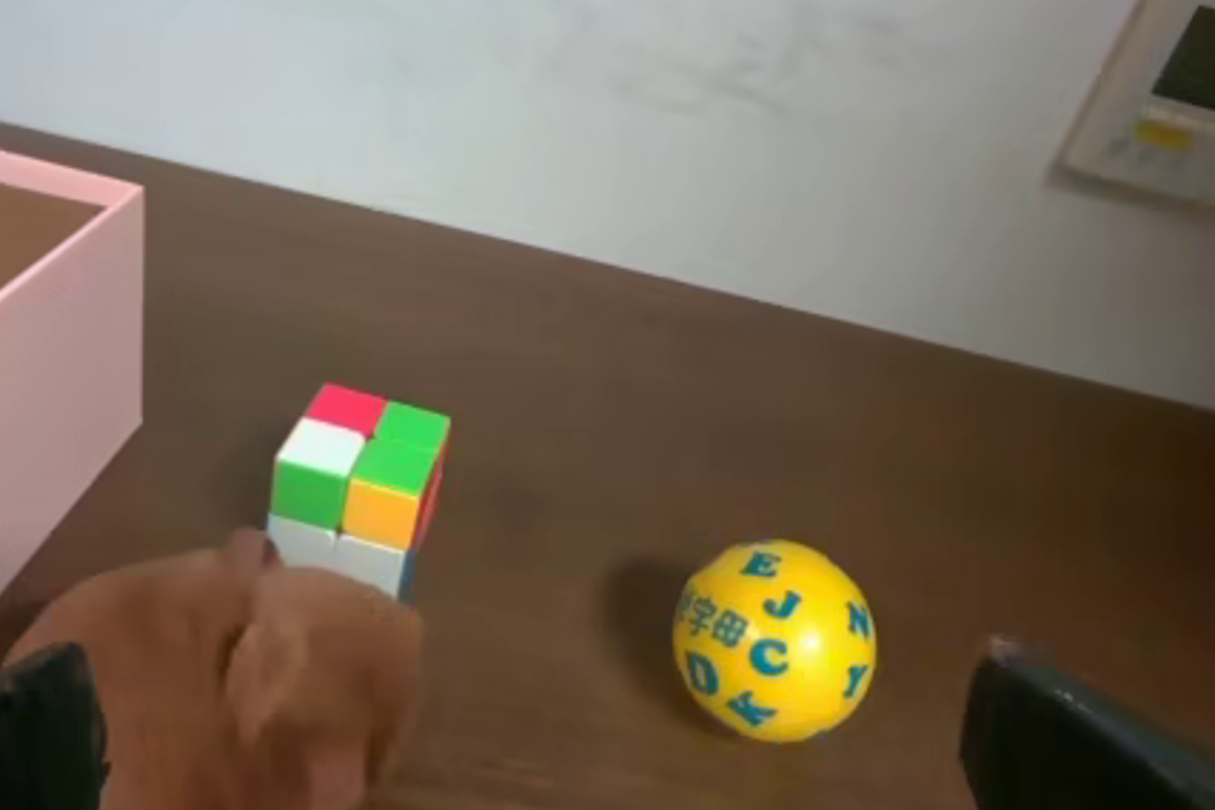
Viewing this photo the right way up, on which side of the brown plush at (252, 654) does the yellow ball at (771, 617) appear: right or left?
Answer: Right
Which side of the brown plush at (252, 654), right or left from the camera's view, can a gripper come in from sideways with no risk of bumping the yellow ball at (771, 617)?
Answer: Left
